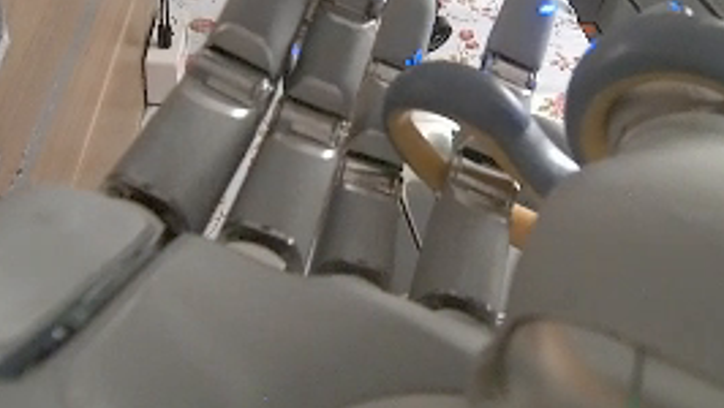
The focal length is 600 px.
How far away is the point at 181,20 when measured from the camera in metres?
1.031

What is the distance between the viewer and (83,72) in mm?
596

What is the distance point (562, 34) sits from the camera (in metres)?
1.211

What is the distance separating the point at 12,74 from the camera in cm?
42.6
